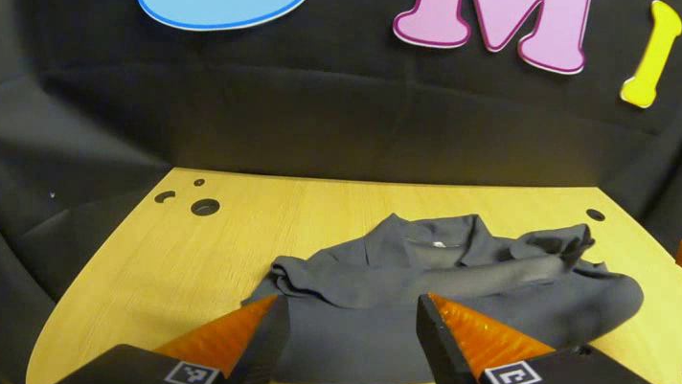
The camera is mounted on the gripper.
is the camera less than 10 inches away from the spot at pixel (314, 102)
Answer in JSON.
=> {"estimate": false}
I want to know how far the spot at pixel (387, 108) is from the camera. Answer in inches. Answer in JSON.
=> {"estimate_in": 19.1}
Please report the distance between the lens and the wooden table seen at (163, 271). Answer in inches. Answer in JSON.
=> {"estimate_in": 14.9}
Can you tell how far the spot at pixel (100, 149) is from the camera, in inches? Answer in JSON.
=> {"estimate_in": 20.2}
